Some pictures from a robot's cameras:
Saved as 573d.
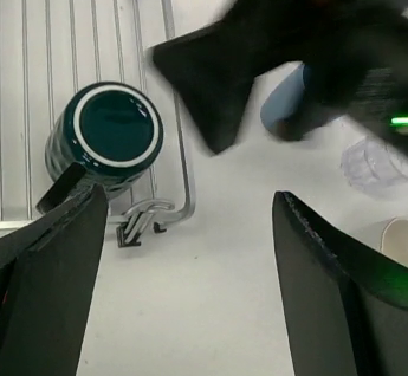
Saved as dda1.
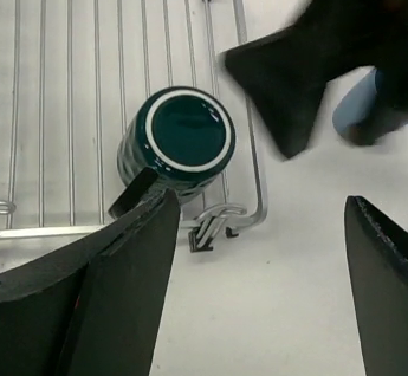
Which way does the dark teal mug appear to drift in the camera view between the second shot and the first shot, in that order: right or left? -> left
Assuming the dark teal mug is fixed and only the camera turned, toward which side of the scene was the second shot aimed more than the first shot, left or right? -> left
